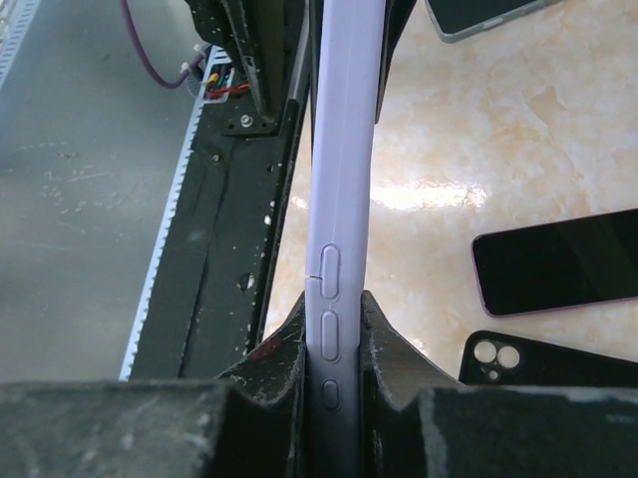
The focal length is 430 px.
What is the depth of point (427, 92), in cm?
44.0
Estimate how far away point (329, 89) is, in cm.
8.4
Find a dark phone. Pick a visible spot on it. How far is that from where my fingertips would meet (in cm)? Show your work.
Where the fingertips would meet: pixel (341, 301), depth ≈ 14.9 cm
Dark phone: pixel (591, 259), depth ≈ 34.0 cm
Ahead = object depth − fingertip depth = 34.0 − 14.9 = 19.1 cm
Right of the fingertips ≈ 19.3 cm
Down from the fingertips ≈ -0.7 cm
Distance = √(ahead² + right² + down²) = √(19.1² + 19.3² + (-0.7)²) = 27.2 cm
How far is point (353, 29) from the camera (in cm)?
8.2
